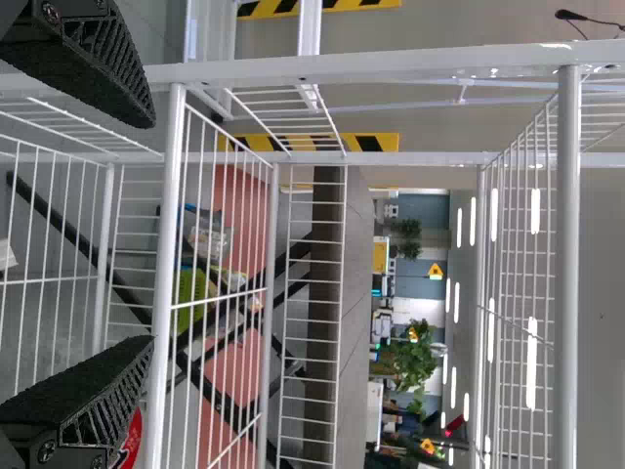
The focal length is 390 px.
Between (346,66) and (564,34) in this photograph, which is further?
(564,34)

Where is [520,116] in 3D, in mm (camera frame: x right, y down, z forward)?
(768, -421, 1404)

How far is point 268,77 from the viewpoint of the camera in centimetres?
27.4

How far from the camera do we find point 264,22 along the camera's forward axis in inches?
67.17

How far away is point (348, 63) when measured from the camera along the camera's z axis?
0.870 feet

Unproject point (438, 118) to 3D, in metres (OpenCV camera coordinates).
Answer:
(0.492, -0.433, 1.480)

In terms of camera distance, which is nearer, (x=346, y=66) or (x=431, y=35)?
(x=346, y=66)

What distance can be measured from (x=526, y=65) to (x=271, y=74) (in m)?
0.165

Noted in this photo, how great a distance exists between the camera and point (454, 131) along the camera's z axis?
1.464 meters

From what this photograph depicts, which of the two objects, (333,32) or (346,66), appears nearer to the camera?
(346,66)

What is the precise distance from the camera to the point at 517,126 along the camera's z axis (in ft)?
4.609

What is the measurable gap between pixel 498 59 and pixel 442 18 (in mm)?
1519

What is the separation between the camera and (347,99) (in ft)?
5.157

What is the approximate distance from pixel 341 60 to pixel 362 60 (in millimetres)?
15

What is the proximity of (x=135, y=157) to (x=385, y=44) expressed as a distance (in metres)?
1.300

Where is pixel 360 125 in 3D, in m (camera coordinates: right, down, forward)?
(0.200, -0.428, 1.561)

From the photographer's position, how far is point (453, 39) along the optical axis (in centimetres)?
148.8

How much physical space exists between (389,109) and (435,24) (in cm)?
38.1

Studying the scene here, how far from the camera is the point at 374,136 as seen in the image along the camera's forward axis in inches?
61.02

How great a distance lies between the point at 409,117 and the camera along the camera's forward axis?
151.1cm

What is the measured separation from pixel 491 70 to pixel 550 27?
153.0cm
